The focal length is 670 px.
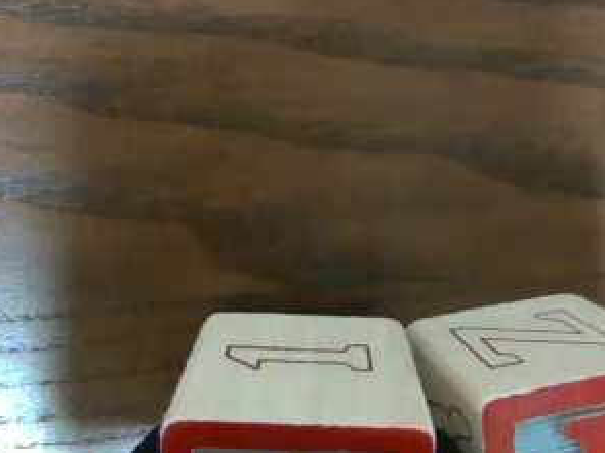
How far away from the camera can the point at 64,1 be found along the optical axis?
3.66 inches

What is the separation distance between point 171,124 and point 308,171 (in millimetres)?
22

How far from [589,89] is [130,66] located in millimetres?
72

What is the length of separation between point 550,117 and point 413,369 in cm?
5.1

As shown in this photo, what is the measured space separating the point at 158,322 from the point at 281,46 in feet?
0.150

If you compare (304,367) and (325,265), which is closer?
(304,367)

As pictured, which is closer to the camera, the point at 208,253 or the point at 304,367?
the point at 304,367

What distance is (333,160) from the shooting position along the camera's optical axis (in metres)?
0.103

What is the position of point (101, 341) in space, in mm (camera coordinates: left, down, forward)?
(31, 18, 101)

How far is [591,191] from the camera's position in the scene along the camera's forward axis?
0.361 ft

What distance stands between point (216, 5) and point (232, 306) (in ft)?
0.148

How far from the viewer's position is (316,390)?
7.5 cm

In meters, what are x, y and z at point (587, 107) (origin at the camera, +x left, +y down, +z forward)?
(-0.046, -0.019, 0.108)

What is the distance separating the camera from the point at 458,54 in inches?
4.05

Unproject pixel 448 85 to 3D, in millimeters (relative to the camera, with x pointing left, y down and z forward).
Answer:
(-22, -22, 103)

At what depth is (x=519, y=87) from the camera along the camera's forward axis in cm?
10.5

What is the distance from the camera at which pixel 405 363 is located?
8.3cm

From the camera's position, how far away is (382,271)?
0.349 ft

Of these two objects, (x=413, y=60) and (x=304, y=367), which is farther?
(x=413, y=60)

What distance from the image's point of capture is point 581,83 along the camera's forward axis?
0.107m
